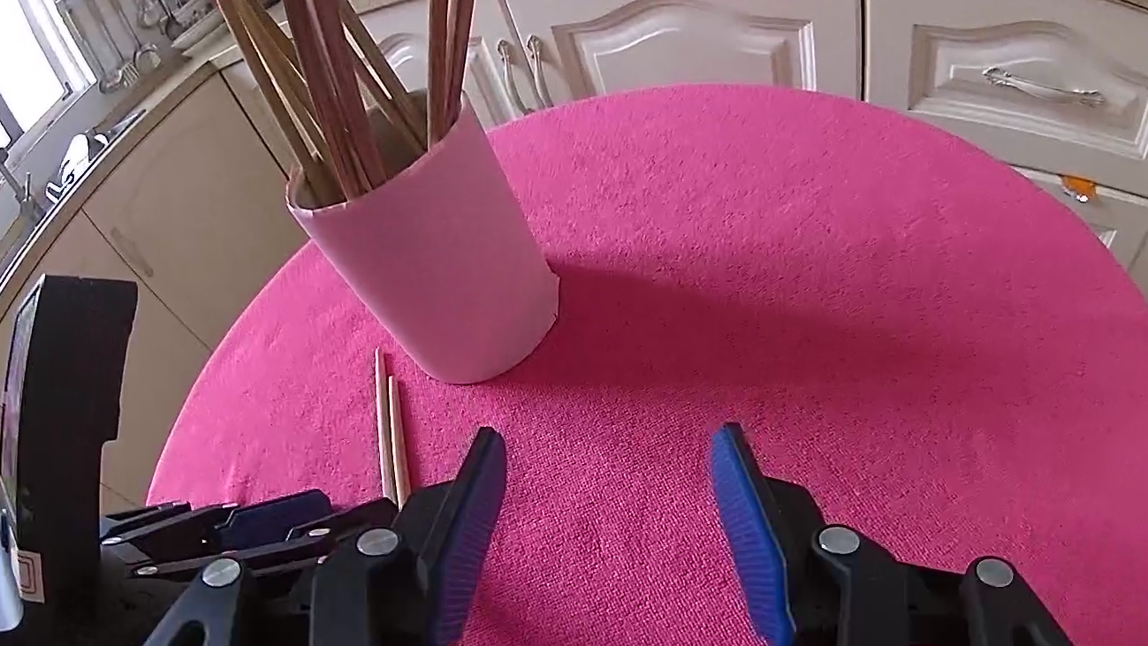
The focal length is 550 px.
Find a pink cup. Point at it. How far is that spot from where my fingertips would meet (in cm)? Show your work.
Where the fingertips would meet: at (614, 449), depth ≈ 12.9 cm
Pink cup: at (440, 255), depth ≈ 18.8 cm
Ahead = object depth - fingertip depth = 18.8 - 12.9 = 5.9 cm
Right of the fingertips ≈ -6.2 cm
Down from the fingertips ≈ -5.2 cm
Straight-line distance = √(ahead² + right² + down²) = √(5.9² + (-6.2)² + (-5.2)²) = 10.0 cm
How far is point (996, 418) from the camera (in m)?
0.164
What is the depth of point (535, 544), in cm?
18.2
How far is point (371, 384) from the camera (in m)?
0.253
